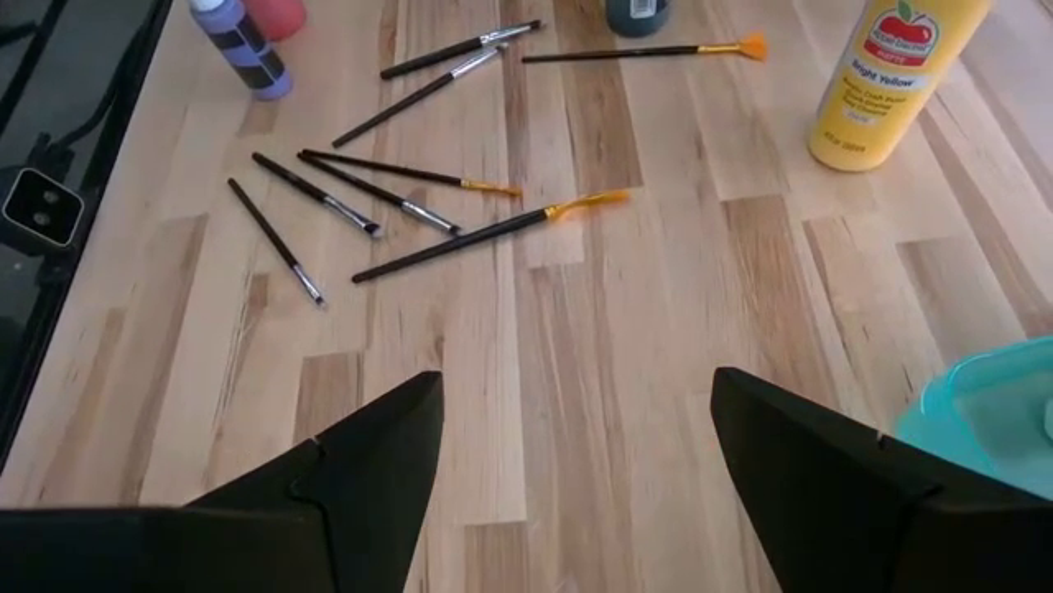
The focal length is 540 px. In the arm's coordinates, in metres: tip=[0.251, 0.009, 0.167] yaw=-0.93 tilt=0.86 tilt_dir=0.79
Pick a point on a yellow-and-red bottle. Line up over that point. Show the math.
Yellow-and-red bottle: at (912, 33)
Going straight down, the gripper lands at: (618, 502)
Error right in the image ≈ 0.151 m
Error up in the image ≈ 0.187 m
Image right, in the arm's axes = (cos(yaw), sin(yaw)) = (cos(-0.93), sin(-0.93)) = (0.598, -0.802)
Image up, in the arm's axes = (-sin(yaw), cos(yaw)) = (0.802, 0.598)
Move = error right · image right + error up · image up = 0.151 · (0.598, -0.802) + 0.187 · (0.802, 0.598) = (0.240, -0.009) m
Goal = tip + move = (0.251, 0.009) + (0.240, -0.009) = (0.491, 0.000) m
Length of the move = √(0.240² + (-0.009)²) = 0.240 m
Lined up before moving (within 0.02 m)? 0.240 ≥ 0.02, so no
